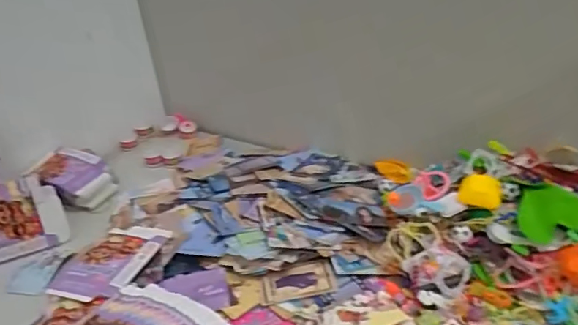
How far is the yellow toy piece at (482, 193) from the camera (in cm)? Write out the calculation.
Endpoints: (457, 191), (502, 191)
True span ≈ 5.2 cm
Apparent span = 502 - 457 = 45 px
Focal length ≈ 500 px
Distance from the camera = focal length × true span / apparent span = 500 × 5.2 / 45 = 57.8 cm
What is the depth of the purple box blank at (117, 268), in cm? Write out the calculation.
Endpoints: (64, 298), (160, 228)
True span ≈ 14.4 cm
Apparent span = √((160 - 64)² + (298 - 228)²) = 119 px
Distance from the camera = focal length × true span / apparent span = 500 × 14.4 / 119 = 60.5 cm
